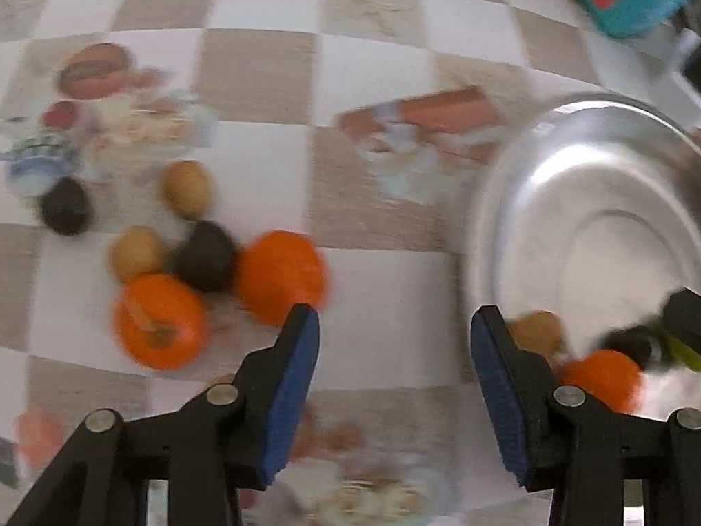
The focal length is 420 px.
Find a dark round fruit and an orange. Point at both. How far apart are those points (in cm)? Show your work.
Dark round fruit: at (205, 260), depth ≈ 15.0 cm
Orange: at (281, 270), depth ≈ 14.7 cm
Gap across the image ≈ 3.2 cm
Depth gap = 15.0 − 14.7 = 0.3 cm
Distance = √(gap across the image² + depth gap²) = √(3.2² + 0.3²) = 3.2 cm
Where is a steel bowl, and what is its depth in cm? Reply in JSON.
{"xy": [599, 211], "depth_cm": 22.6}
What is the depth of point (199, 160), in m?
0.185
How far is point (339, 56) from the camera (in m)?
0.223
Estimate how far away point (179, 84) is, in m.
0.197
